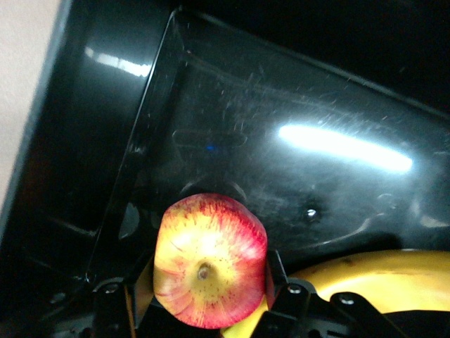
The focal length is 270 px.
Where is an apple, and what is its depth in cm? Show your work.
Pixel: (211, 250)
Edges: (155, 258), (264, 264)
Span in the image = √((264 - 155)² + (264 - 258)²) = 109 px
Physical span ≈ 5.8 cm
Distance from the camera = focal length · physical span / span in the image = 270 · 5.8 / 109 = 14.4 cm
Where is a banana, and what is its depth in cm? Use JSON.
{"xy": [397, 279], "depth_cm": 18.2}
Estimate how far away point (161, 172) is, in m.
0.20
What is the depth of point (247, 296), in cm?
14.0
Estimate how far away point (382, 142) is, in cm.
20.6
